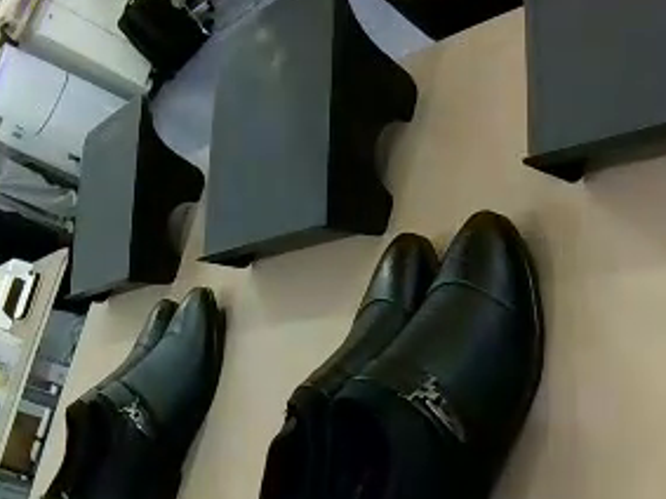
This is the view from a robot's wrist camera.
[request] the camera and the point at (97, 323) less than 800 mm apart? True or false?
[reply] false
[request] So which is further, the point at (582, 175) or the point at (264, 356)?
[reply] the point at (264, 356)
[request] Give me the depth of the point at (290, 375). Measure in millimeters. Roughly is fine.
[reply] approximately 751 mm
